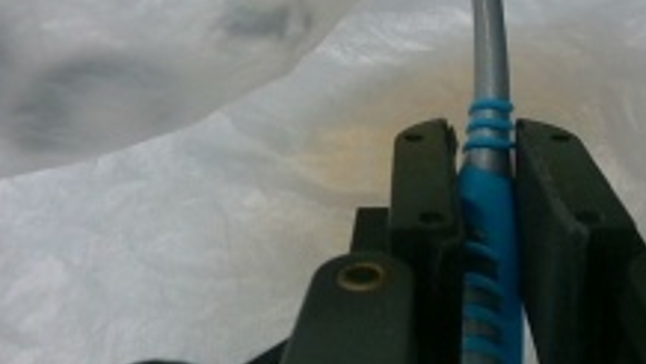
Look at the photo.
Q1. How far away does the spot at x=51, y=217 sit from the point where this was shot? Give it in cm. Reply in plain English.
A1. The depth of the spot at x=51, y=217 is 20.9 cm.

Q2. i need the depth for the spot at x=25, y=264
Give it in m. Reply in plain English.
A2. Measured from the camera, the spot at x=25, y=264 is 0.201 m away.

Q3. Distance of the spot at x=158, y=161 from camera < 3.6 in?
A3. No

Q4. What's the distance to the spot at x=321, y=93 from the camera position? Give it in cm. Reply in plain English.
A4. The spot at x=321, y=93 sits 22.7 cm from the camera.

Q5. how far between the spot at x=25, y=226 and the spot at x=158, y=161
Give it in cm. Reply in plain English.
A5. distance from the spot at x=25, y=226 to the spot at x=158, y=161 is roughly 4.1 cm

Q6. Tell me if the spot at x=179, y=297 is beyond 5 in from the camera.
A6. Yes

